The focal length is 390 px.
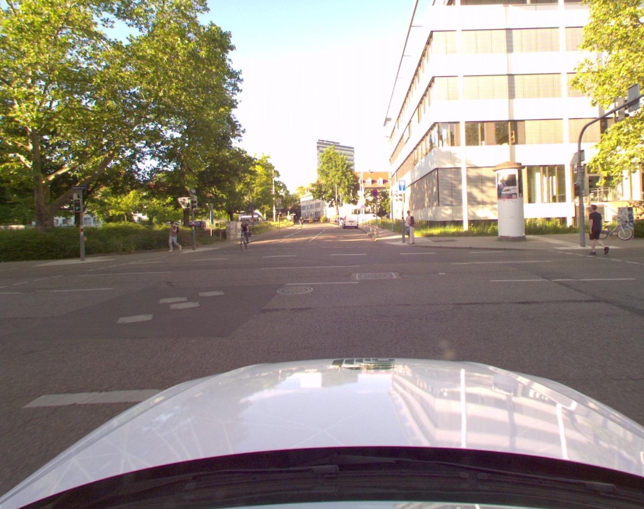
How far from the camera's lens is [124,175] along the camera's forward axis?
29.2 meters

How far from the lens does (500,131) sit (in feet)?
112

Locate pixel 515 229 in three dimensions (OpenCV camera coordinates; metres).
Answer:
(10.18, -1.26, 19.33)

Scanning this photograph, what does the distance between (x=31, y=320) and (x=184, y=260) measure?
32.1 feet

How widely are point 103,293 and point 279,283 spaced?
3794 mm

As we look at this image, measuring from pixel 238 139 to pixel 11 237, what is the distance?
16.1m

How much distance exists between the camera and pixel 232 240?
102 feet

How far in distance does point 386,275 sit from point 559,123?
28.3 meters

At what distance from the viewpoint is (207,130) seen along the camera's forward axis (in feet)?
71.3

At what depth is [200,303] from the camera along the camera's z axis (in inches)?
302

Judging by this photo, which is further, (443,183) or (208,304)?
(443,183)

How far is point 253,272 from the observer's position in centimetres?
1169

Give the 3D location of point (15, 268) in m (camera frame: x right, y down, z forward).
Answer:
(-13.15, 0.46, 18.25)

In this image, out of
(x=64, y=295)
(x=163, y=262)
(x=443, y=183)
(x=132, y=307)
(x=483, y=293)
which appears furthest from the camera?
(x=443, y=183)

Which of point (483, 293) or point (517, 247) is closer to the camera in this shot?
point (483, 293)

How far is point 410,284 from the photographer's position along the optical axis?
8.44m

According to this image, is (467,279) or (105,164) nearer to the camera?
(467,279)

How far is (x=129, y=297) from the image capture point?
8724 mm

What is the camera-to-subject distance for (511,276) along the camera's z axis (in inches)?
348

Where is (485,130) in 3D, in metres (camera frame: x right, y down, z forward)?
(13.48, -10.00, 29.58)

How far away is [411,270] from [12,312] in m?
8.57

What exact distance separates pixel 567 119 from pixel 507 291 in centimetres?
2478

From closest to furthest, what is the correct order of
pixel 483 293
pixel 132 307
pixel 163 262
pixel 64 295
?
pixel 483 293
pixel 132 307
pixel 64 295
pixel 163 262
